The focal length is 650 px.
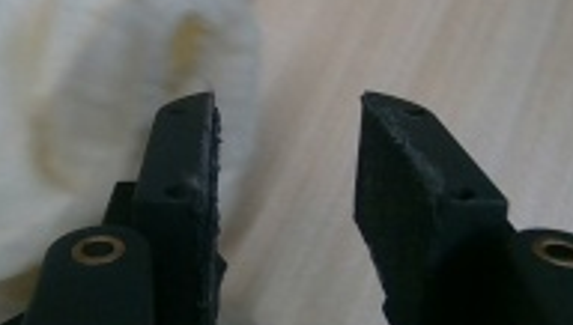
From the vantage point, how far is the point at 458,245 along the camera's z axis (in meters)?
0.077

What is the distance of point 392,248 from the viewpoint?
0.089 meters

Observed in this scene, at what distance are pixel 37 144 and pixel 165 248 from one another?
62 mm

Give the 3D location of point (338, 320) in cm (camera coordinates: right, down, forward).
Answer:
(1.1, 3.3, 14.2)

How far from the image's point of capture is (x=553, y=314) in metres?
0.064

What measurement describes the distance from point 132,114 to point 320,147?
5.2 cm

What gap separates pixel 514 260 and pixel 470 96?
10.1cm

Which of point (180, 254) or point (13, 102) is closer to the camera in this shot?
point (180, 254)

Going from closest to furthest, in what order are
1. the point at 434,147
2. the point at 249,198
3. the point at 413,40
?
the point at 434,147, the point at 249,198, the point at 413,40

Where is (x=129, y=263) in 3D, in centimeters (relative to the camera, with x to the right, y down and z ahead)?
(-1.6, 1.0, 6.7)

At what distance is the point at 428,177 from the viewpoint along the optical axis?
3.15 inches

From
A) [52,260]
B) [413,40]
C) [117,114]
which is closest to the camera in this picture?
[52,260]

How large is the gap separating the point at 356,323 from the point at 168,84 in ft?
0.214

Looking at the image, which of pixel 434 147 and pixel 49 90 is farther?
pixel 49 90

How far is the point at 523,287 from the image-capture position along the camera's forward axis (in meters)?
0.069

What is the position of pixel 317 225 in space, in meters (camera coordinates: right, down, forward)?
(0.007, 0.014, 0.148)

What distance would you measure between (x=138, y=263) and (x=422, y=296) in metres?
0.034

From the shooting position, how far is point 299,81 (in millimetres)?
161

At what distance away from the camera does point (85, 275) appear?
6.4 centimetres

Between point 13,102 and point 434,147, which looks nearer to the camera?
point 434,147

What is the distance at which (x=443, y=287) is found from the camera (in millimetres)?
79

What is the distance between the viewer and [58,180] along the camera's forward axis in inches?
4.83
